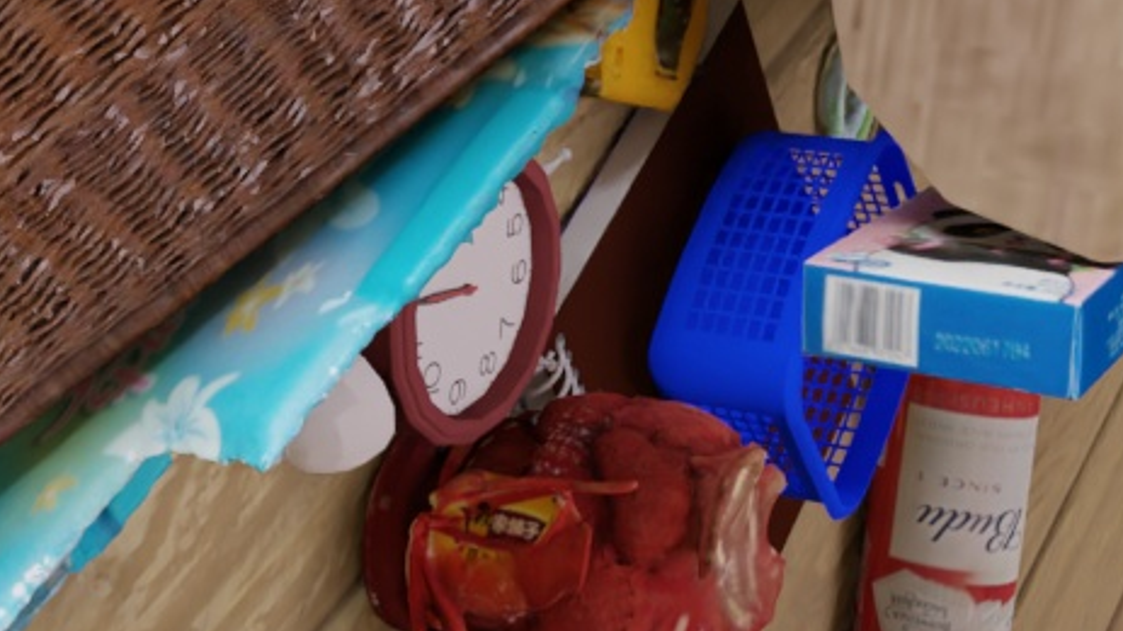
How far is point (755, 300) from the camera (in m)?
0.716
